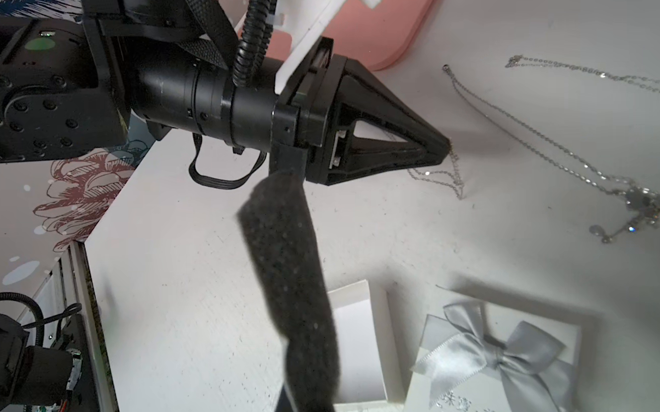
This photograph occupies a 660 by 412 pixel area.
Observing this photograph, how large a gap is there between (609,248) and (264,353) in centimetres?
25.9

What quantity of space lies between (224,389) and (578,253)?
11.56 inches

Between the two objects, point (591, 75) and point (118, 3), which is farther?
point (591, 75)

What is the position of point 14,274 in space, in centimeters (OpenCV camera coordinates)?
(-61.5, 12.5, 61.5)

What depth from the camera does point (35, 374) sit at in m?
0.392

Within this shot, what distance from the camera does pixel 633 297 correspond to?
19.6cm

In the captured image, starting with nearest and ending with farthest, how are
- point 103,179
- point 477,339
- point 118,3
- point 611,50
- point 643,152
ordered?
point 118,3 < point 477,339 < point 643,152 < point 611,50 < point 103,179

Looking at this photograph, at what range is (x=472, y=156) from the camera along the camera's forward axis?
27.8 cm

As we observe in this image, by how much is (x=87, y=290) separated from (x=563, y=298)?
65.7cm

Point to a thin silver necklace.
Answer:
(445, 177)

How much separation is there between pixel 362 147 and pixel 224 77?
0.099 metres

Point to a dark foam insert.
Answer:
(289, 276)

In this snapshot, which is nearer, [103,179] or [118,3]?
[118,3]

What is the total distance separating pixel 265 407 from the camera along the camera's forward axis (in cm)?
28.1

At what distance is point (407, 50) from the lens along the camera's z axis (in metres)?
0.365

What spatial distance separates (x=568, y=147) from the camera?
9.59 inches

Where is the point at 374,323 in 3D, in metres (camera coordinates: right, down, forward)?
(0.029, 0.074, 0.236)

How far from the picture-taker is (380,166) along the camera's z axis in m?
0.224

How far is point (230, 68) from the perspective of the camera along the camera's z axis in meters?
0.187
